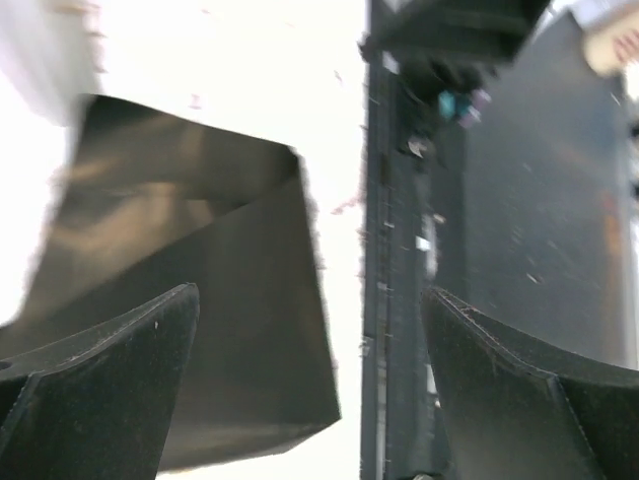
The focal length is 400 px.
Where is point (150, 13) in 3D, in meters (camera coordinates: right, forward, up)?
(-0.181, 0.426, 0.243)

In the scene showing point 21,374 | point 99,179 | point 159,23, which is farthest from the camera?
point 159,23

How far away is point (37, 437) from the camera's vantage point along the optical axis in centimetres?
6.9

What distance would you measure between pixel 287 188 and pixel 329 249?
87 mm

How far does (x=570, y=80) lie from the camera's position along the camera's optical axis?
0.67 m

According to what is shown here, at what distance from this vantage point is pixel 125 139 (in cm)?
40.4

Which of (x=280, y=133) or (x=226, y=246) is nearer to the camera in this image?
(x=226, y=246)

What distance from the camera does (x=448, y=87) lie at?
1.590ft

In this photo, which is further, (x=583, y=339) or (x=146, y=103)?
(x=583, y=339)

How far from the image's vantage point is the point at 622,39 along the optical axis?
685mm

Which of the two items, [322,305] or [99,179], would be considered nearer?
[99,179]

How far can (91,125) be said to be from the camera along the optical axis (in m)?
0.39

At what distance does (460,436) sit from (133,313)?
99 millimetres

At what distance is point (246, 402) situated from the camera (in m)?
0.41

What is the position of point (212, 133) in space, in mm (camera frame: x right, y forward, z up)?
(-118, 438, 117)

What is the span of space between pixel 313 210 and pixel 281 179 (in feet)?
0.17

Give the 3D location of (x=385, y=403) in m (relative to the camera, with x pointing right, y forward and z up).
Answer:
(0.082, 0.484, -0.201)

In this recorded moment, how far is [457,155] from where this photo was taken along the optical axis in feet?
1.84

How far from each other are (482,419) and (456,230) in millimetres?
482

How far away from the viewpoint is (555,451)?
0.210 ft

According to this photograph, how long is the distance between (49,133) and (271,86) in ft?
0.77

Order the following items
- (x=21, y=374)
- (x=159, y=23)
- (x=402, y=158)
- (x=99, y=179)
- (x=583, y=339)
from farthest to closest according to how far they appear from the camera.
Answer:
(x=583, y=339), (x=402, y=158), (x=159, y=23), (x=99, y=179), (x=21, y=374)

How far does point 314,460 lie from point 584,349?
47.0 centimetres
